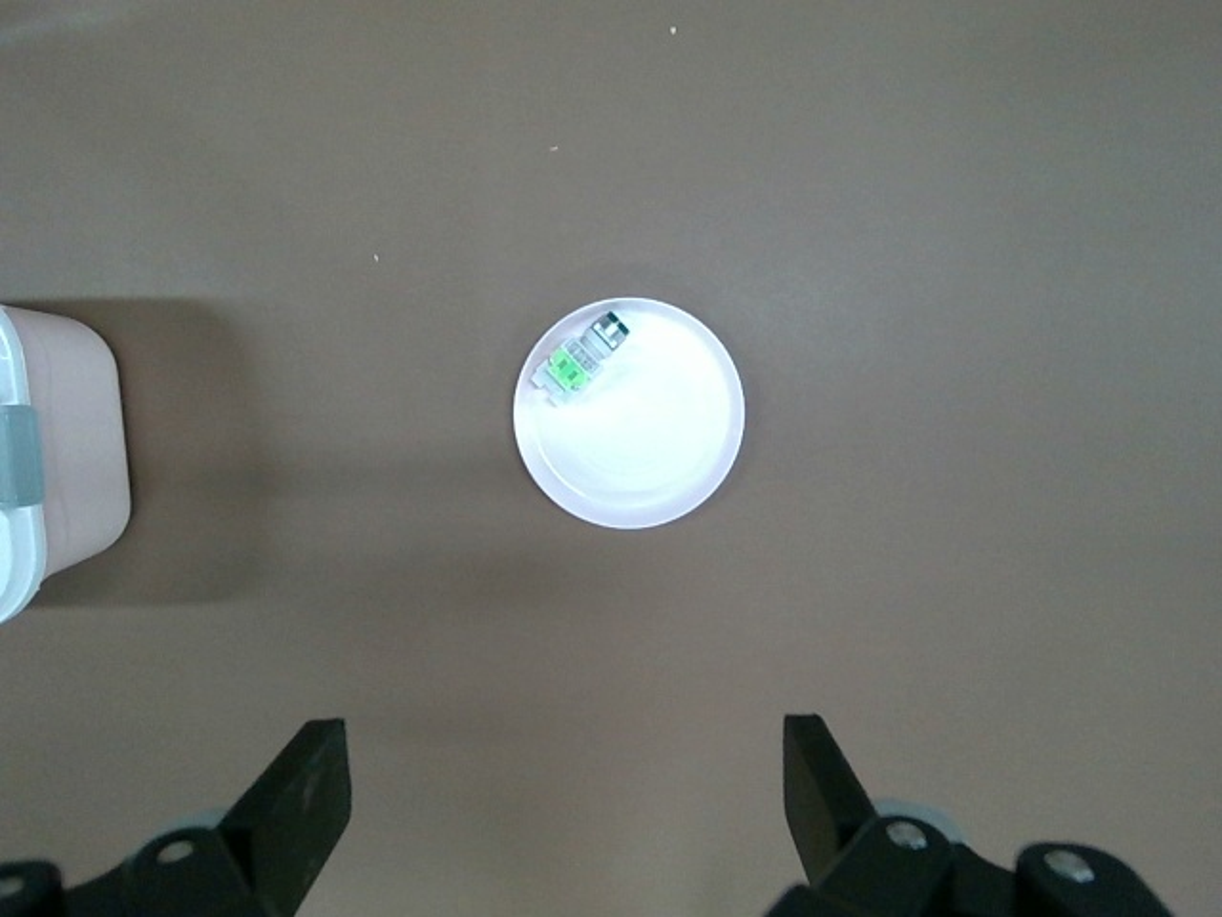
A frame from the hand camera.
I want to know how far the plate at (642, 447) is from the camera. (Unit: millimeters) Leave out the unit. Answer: 606
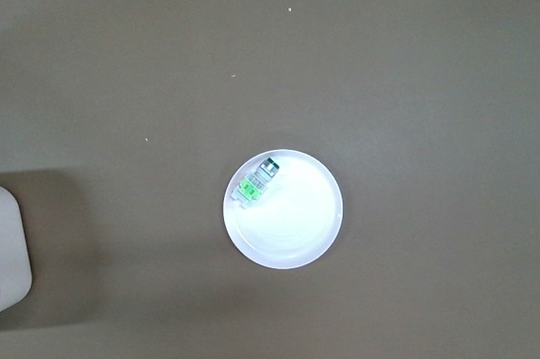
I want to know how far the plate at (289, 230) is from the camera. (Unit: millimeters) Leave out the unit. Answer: 605
